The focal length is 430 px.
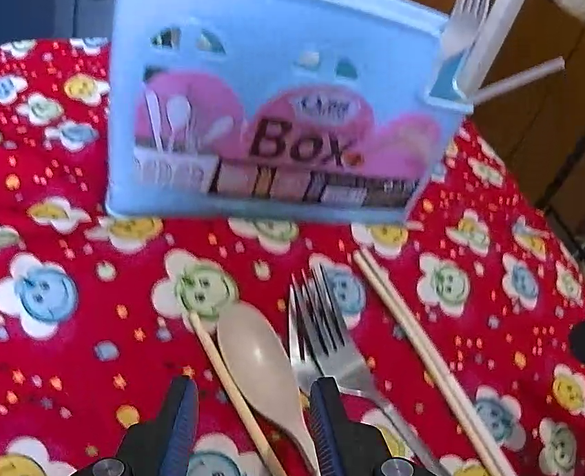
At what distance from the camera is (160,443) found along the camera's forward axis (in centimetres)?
8.5

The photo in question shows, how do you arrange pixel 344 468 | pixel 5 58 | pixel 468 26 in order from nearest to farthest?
pixel 344 468 < pixel 468 26 < pixel 5 58

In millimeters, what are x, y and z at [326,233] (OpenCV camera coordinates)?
(19, -3, 244)

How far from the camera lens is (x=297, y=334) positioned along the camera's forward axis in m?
0.194

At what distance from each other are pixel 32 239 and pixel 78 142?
0.099m

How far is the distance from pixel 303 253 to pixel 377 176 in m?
0.061

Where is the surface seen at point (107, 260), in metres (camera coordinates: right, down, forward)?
(-0.085, 0.009, 0.183)

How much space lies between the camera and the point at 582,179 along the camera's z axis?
0.745m

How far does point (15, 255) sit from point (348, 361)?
16.8 cm

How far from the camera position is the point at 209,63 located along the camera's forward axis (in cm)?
16.9

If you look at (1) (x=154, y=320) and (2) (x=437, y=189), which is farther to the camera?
(2) (x=437, y=189)

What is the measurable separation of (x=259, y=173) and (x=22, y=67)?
0.905 ft

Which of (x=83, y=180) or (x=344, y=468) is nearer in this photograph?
(x=344, y=468)

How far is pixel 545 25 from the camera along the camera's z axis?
3.071 ft

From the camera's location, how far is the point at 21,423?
12.8cm

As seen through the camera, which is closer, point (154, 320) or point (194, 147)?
point (154, 320)

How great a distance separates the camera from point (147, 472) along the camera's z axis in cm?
7.5

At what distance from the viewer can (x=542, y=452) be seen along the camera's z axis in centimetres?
18.3

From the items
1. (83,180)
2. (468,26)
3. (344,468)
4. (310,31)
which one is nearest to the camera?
(344,468)

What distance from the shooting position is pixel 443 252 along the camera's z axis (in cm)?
26.2

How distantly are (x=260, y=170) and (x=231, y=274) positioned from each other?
0.182ft

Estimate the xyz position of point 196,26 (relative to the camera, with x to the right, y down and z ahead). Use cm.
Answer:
(-3.8, -8.8, 15.7)

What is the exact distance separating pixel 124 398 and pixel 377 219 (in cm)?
18.1
